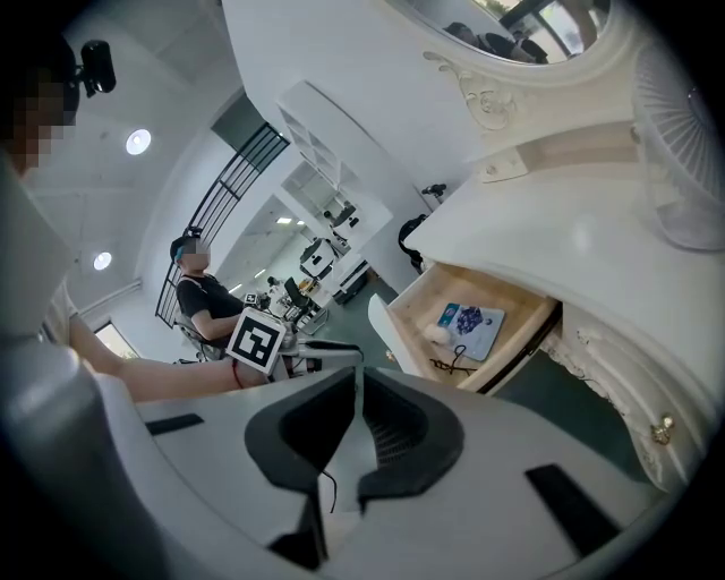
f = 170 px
From where this photo was taken, how far away is the surface at (478, 231)?
0.31m
How far away does the surface at (436, 162) sit from the point where this was shot?
0.67m
The surface at (347, 178) is how far from the camera?
1.39m
Does the camera see the surface at (264, 201) from a shorter distance than the surface at (398, 344)?
no
From where this photo was taken, how far away is the surface at (382, 213)?
1.37m
Can you tell how far the surface at (232, 257) is from the camera?
3.64m
Calculate the distance from the surface at (382, 213) to the surface at (398, 344).
1.28m
